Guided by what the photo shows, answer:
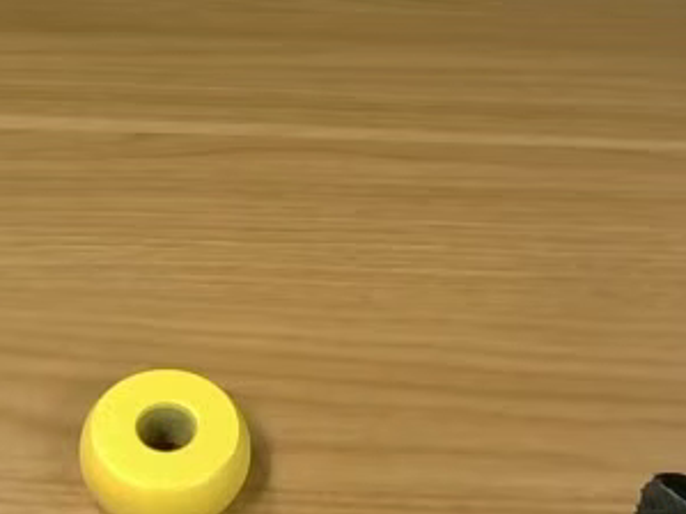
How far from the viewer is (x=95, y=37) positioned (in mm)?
463

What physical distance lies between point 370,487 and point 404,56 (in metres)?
0.27

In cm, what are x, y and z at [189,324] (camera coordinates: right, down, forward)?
(-5.4, 2.4, 31.2)

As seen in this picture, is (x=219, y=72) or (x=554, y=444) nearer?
(x=554, y=444)

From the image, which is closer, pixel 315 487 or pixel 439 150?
pixel 315 487

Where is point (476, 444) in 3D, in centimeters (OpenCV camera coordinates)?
(4.0, 5.8, 29.0)

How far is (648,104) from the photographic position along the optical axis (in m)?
0.47

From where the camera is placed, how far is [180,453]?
24.5 centimetres

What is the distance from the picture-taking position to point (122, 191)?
0.36 meters

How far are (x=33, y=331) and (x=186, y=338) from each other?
5.3cm

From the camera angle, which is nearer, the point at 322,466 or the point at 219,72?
the point at 322,466

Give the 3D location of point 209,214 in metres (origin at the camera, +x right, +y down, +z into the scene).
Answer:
(-0.054, -0.017, 0.361)

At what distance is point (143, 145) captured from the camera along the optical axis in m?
0.39

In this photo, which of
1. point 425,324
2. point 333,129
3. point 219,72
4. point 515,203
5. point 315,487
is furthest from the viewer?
point 219,72

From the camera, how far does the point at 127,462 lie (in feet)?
0.79

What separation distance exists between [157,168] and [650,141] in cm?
23.1

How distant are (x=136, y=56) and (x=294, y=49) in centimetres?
8.5

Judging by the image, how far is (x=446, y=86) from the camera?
0.46 meters

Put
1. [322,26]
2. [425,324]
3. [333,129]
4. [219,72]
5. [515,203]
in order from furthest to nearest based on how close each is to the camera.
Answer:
[322,26]
[219,72]
[333,129]
[515,203]
[425,324]

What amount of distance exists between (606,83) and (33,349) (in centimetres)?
32.6

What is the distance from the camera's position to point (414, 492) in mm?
273

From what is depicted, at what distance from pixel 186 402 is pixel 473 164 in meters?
0.20

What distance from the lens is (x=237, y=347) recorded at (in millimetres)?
307
